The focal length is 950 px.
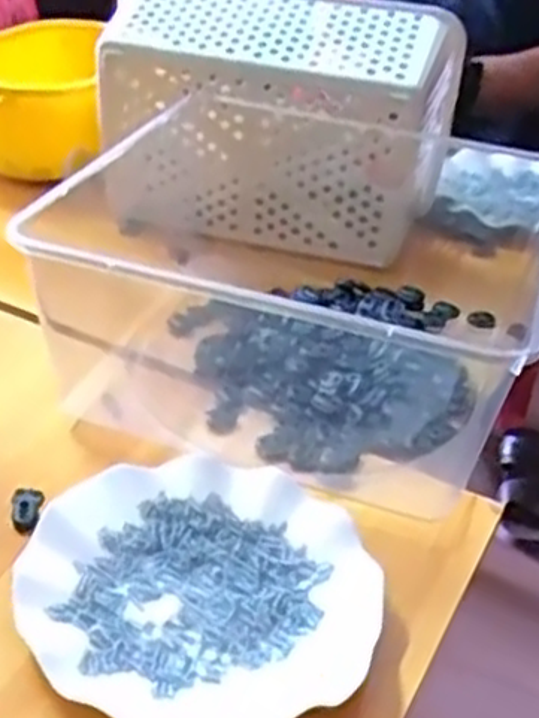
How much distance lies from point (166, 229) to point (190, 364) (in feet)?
0.713

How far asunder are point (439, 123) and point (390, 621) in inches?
19.27

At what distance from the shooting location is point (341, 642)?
46.8 centimetres

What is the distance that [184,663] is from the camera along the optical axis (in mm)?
464

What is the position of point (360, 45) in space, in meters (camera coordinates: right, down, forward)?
(0.072, -0.249, 0.770)

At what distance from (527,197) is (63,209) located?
468mm

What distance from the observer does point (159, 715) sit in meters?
0.425

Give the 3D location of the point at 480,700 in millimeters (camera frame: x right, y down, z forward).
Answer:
(238, 387, 1082)

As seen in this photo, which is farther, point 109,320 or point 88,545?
point 109,320

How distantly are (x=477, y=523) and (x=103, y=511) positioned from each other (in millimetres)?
230

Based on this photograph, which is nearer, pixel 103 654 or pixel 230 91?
pixel 103 654

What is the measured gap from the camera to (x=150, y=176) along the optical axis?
32.79 inches

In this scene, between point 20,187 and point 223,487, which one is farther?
point 20,187

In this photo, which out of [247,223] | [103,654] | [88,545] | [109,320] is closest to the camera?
[103,654]

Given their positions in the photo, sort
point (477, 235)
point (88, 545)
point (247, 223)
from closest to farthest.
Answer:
point (88, 545)
point (247, 223)
point (477, 235)

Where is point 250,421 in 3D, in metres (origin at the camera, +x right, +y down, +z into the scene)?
(-0.013, 0.042, 0.635)

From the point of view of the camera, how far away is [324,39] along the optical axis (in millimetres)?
768

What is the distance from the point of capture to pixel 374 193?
2.628 ft

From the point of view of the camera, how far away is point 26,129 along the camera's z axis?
879 mm

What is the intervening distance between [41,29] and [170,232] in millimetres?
324

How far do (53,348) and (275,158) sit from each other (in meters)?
0.251

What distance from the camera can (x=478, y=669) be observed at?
44.00 inches

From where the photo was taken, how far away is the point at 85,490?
21.06 inches
